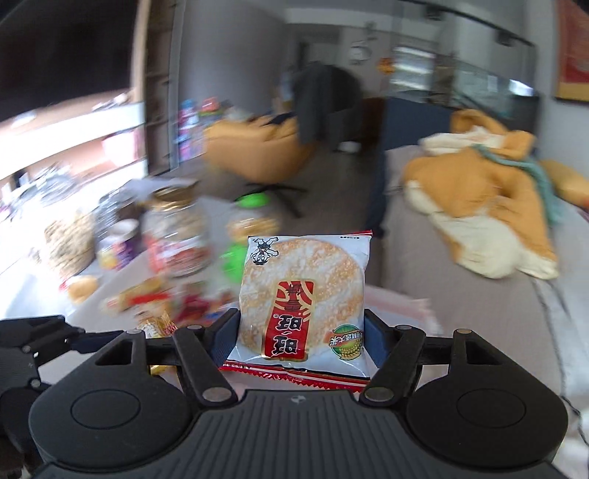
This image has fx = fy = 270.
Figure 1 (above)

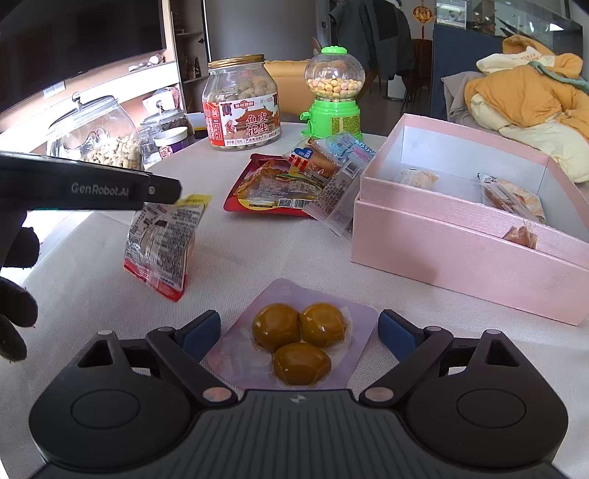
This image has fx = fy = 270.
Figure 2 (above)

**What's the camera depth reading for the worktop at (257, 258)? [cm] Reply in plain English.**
The distance between the lens and the worktop at (257, 258) is 20 cm.

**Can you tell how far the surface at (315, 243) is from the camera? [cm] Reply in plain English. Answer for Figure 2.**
Relative to the camera, the surface at (315, 243) sits at a depth of 21 cm.

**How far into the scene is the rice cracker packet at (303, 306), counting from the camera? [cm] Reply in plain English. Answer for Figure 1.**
The camera's distance to the rice cracker packet at (303, 306) comes out to 12 cm.

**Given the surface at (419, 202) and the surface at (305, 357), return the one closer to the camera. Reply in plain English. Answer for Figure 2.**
Looking at the surface at (419, 202) and the surface at (305, 357), the camera sits closer to the surface at (305, 357).

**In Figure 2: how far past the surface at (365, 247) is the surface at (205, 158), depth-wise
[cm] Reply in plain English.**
Along the optical axis, the surface at (205, 158) is offset behind the surface at (365, 247) by 19 cm.

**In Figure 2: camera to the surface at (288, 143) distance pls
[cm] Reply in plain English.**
Seen from the camera, the surface at (288, 143) lies at a depth of 39 cm.

